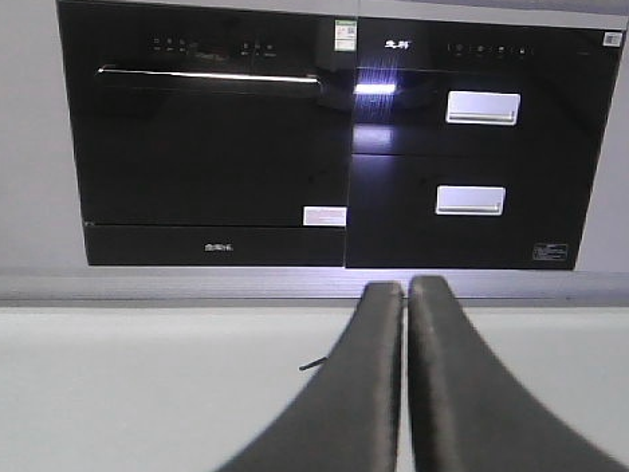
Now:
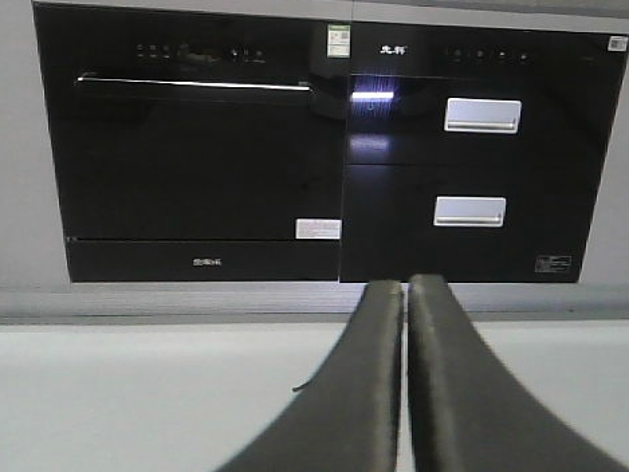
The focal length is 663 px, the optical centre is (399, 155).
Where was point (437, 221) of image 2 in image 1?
[439, 210]
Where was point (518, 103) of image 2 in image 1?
[517, 96]
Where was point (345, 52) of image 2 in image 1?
[351, 47]
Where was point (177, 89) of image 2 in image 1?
[192, 80]
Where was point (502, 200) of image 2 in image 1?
[501, 190]
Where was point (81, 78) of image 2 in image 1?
[101, 69]
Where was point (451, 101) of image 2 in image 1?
[452, 93]
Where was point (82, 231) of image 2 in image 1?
[99, 216]
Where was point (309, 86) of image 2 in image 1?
[317, 78]
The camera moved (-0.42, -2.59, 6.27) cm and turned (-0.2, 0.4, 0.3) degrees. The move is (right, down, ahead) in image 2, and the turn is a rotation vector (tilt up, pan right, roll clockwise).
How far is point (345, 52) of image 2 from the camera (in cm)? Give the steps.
In image 1: (351, 47)
Lens distortion: small
With the camera's turn undone = (351, 47) rotated by (0.2, -0.4, -0.3) degrees = (346, 45)
Disparity in y = 45 - 52 = -7 px, too small to triangulate
Depth by eye ~ 133.8 cm
